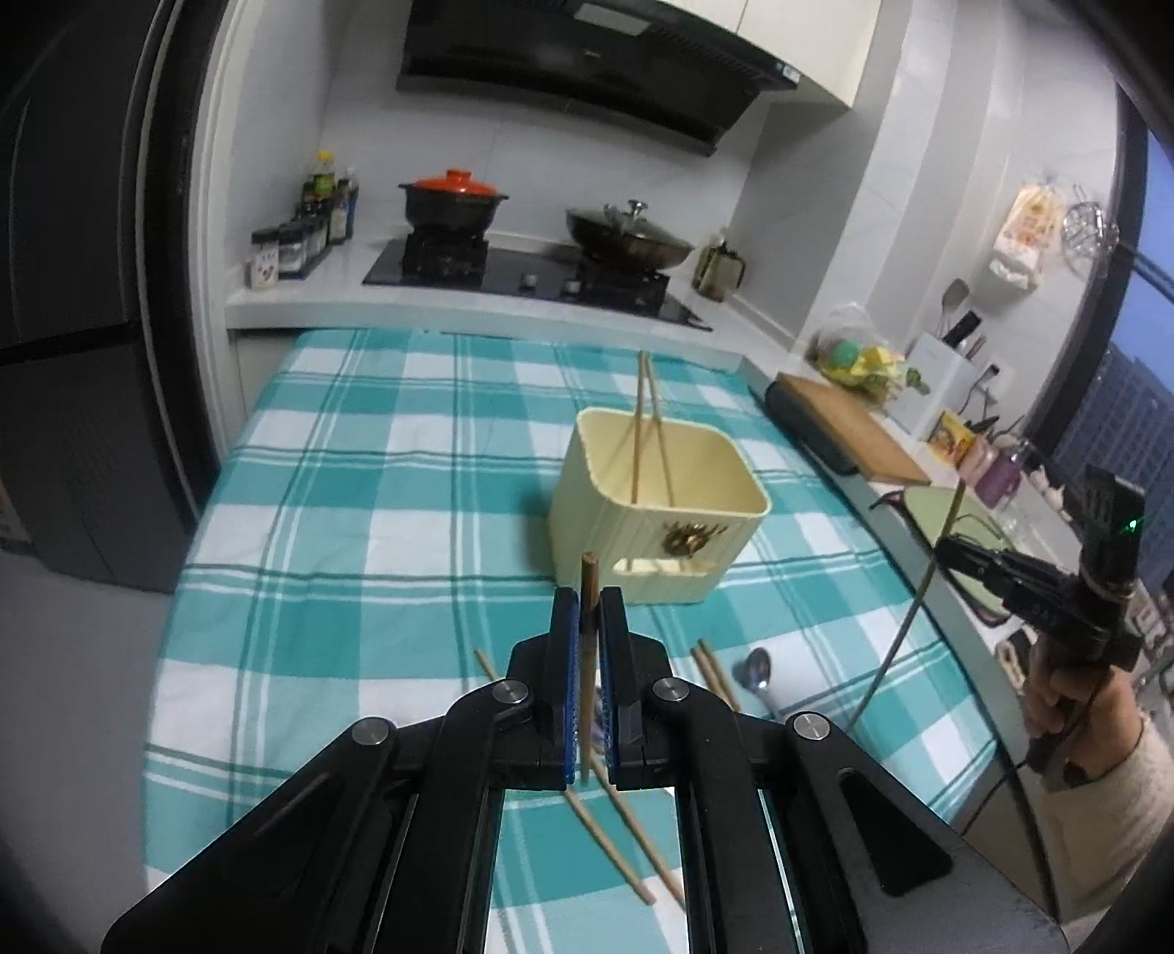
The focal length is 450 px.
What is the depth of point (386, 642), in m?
0.31
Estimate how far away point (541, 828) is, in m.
0.23
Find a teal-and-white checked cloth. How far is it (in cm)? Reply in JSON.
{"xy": [368, 544], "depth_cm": 37.5}
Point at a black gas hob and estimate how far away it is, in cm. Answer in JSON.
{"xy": [475, 266], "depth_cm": 87.3}
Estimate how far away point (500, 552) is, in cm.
41.3
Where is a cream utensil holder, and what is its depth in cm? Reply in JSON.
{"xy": [666, 551], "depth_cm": 35.6}
